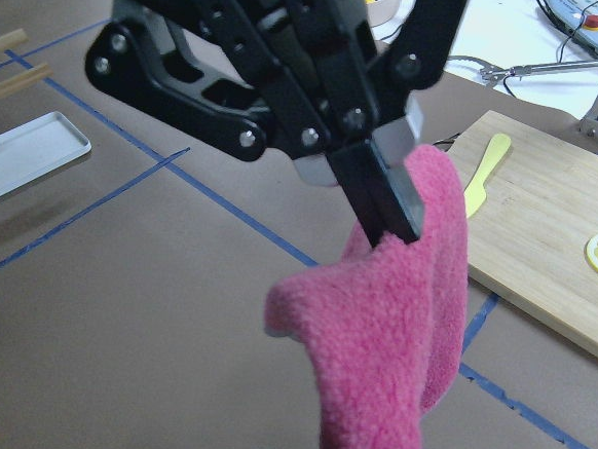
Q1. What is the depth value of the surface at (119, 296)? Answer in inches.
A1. 18.1 in

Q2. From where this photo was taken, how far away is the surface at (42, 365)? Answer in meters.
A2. 0.416 m

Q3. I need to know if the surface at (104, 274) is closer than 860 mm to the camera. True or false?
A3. true

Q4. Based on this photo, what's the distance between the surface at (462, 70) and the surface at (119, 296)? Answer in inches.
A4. 29.5 in

